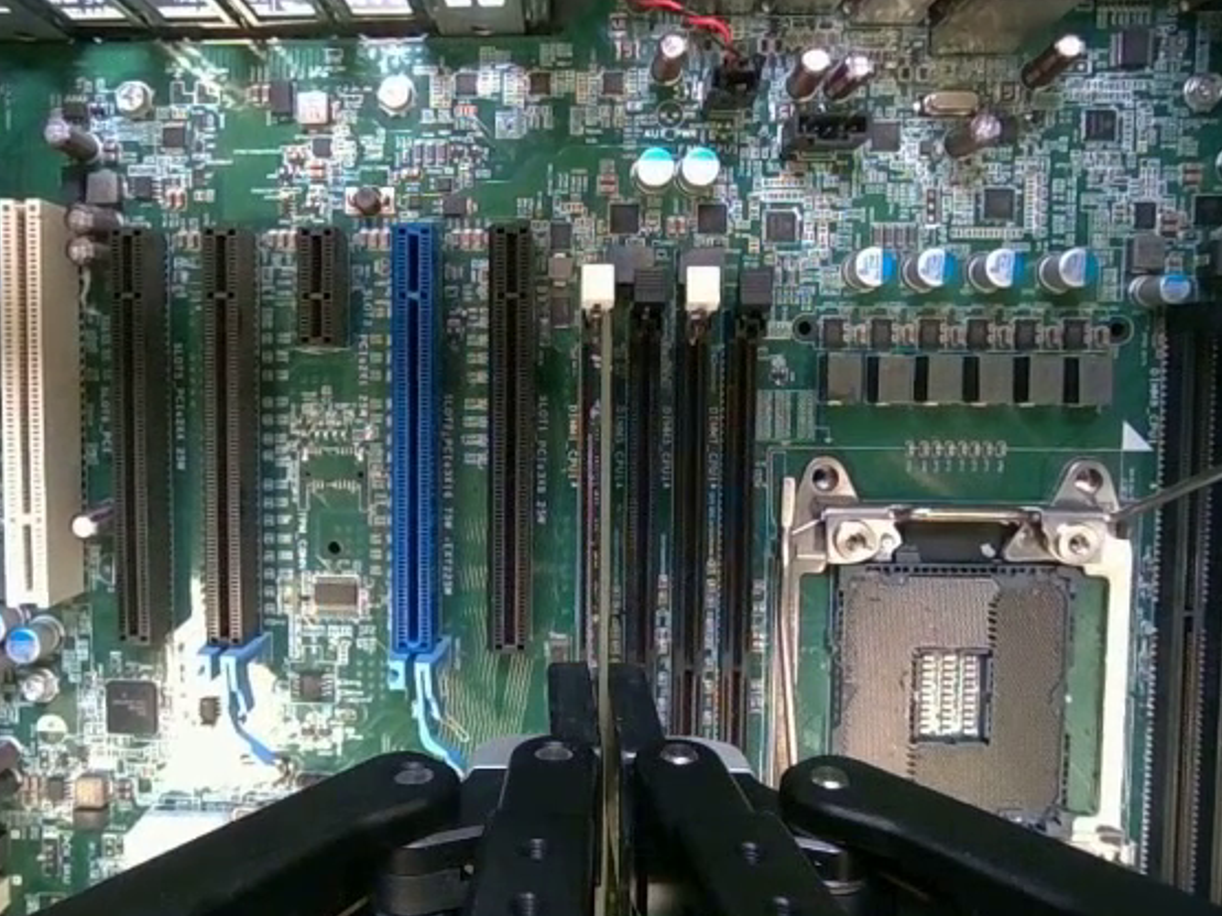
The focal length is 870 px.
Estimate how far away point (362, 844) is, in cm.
9.1
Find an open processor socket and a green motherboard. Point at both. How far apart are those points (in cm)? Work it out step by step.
Open processor socket: pixel (961, 659), depth ≈ 18.6 cm
Green motherboard: pixel (357, 108), depth ≈ 18.9 cm
Offset in the image plane ≈ 17.7 cm
Depth offset = 18.9 − 18.6 = 0.3 cm
Total distance = √(offset in the image plane² + depth offset²) = √(17.7² + 0.3²) = 17.7 cm
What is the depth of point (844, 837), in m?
0.10
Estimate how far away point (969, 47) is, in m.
0.18
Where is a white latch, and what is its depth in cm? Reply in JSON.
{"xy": [597, 285], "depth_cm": 17.0}
